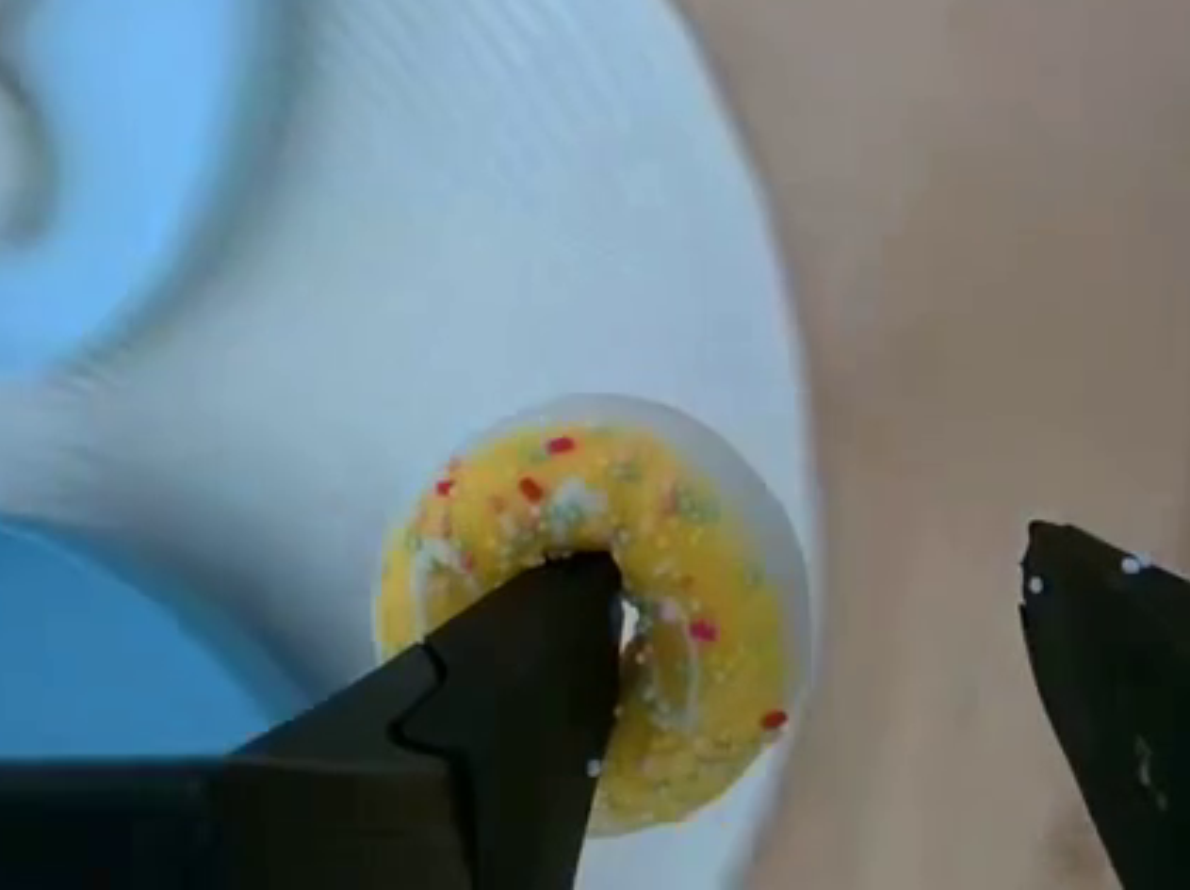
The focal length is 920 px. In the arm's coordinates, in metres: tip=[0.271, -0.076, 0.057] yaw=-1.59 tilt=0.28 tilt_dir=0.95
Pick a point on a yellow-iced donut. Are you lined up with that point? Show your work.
Yellow-iced donut: at (586, 484)
Where the gripper would land: (813, 550)
Error right in the image ≈ -0.022 m
Error up in the image ≈ 0.012 m
Image right, in the arm's axes = (cos(yaw), sin(yaw)) = (cos(-1.59), sin(-1.59)) = (-0.019, -1.000)
Image up, in the arm's axes = (-sin(yaw), cos(yaw)) = (1.000, -0.019)
Move = error right × image right + error up × image up = -0.022 × (-0.019, -1.000) + 0.012 × (1.000, -0.019) = (0.012, 0.022) m
New position = tip + move = (0.271, -0.076) + (0.012, 0.022) = (0.283, -0.054) m
Length of the move = √(0.012² + 0.022²) = 0.025 m
Lined up (within 0.02 m)? 0.025 ≥ 0.02, so no
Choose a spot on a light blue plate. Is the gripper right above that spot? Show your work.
Light blue plate: at (134, 38)
Where the gripper would land: (813, 550)
Error right in the image ≈ -0.162 m
Error up in the image ≈ 0.079 m
Image right, in the arm's axes = (cos(yaw), sin(yaw)) = (cos(-1.59), sin(-1.59)) = (-0.019, -1.000)
Image up, in the arm's axes = (-sin(yaw), cos(yaw)) = (1.000, -0.019)
Move = error right × image right + error up × image up = -0.162 × (-0.019, -1.000) + 0.079 × (1.000, -0.019) = (0.082, 0.160) m
New position = tip + move = (0.271, -0.076) + (0.082, 0.160) = (0.353, 0.084) m
Length of the move = √(0.082² + 0.160²) = 0.180 m
Lined up (within 0.02 m)? 0.180 ≥ 0.02, so no
